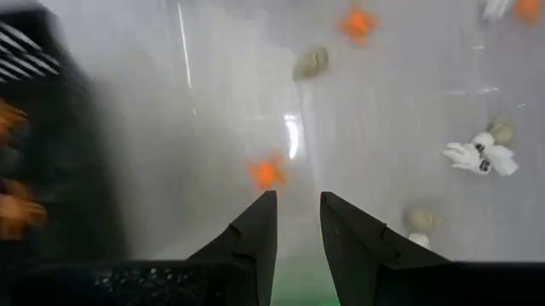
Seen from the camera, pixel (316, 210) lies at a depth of 7.5 inches.
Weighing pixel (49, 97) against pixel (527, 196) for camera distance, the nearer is pixel (49, 97).
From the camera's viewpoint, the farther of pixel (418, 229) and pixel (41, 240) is pixel (418, 229).
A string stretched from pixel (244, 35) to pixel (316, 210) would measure 5.0 inches.
